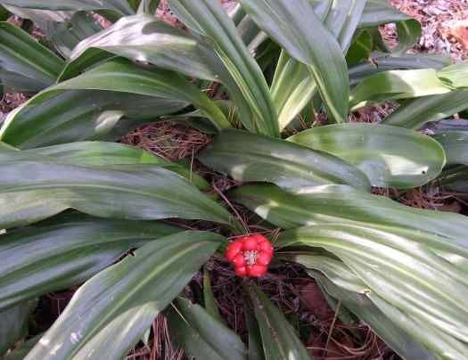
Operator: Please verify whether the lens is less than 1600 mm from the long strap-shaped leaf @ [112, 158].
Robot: Yes
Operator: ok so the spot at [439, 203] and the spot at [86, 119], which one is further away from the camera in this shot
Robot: the spot at [439, 203]
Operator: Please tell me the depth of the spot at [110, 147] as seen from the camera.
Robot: Close to 759 mm.
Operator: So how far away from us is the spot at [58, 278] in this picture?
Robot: 703 mm, roughly.
